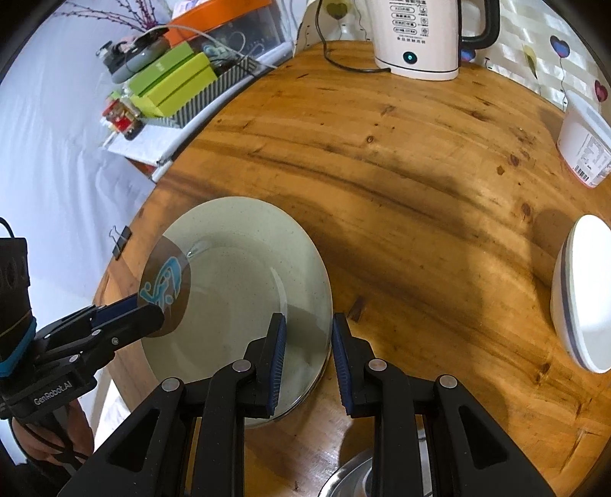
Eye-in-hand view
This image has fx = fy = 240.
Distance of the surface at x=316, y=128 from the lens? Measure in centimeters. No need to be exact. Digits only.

24

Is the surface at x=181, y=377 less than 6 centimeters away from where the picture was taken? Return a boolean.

false

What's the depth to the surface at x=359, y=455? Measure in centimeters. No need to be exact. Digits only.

9

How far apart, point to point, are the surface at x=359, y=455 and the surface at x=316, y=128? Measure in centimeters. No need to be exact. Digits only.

30

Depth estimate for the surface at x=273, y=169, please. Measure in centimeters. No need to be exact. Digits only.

23

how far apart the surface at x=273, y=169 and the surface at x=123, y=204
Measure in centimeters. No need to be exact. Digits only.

106

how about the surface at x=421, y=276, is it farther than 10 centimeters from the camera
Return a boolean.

true

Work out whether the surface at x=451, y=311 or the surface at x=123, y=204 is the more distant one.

surface at x=123, y=204

